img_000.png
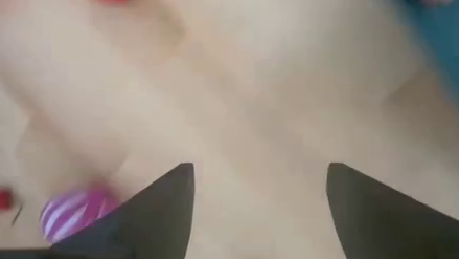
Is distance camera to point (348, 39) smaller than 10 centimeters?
No.

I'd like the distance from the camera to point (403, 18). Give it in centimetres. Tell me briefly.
About 15.6 centimeters from the camera.

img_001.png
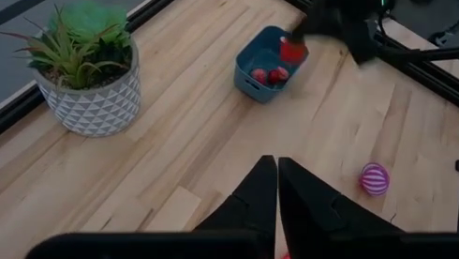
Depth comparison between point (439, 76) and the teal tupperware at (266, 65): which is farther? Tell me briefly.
It would be point (439, 76).

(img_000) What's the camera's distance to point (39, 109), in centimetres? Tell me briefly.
I'd say 25.4 centimeters.

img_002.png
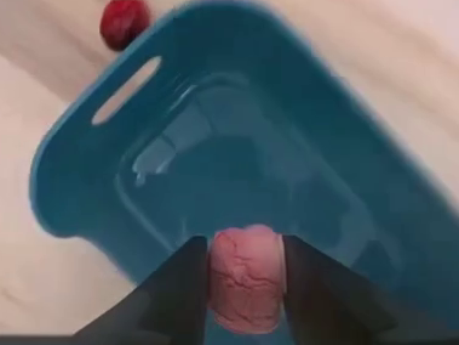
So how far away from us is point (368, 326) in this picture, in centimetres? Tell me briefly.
About 6.1 centimeters from the camera.

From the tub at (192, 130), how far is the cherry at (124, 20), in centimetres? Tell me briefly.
Straight line: 5.5 centimeters.

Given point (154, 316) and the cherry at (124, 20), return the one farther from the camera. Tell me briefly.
The cherry at (124, 20), by depth.

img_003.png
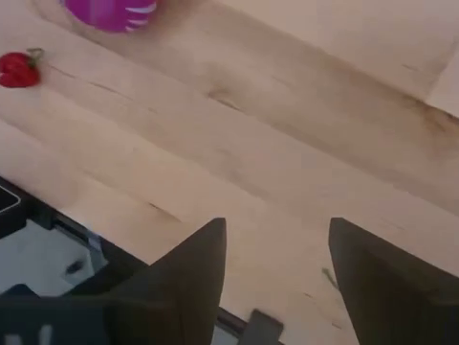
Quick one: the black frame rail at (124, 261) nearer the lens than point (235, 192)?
No.

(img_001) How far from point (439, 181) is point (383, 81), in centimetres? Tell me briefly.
~25.2 centimeters

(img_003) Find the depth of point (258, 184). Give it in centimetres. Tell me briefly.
It's about 19.9 centimeters away.

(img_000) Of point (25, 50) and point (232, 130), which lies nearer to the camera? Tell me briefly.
point (232, 130)

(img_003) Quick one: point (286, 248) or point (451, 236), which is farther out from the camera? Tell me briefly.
point (286, 248)

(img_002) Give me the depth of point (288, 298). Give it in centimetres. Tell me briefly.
About 9.6 centimeters from the camera.

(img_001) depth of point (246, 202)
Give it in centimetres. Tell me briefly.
I'd say 7.1 centimeters.

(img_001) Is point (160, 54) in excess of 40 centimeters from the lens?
Yes.

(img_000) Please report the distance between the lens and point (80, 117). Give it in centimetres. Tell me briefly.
Maybe 24.1 centimeters.

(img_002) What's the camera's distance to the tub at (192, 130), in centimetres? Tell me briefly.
About 18.2 centimeters from the camera.

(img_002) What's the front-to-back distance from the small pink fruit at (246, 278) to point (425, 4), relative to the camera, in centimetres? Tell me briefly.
Looks like 8.8 centimeters.

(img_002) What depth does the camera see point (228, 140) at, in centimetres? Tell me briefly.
I'd estimate 18.2 centimeters.

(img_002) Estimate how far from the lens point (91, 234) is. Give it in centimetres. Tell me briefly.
I'd estimate 14.9 centimeters.

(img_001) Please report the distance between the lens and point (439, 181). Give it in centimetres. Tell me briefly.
It's about 59.5 centimeters away.

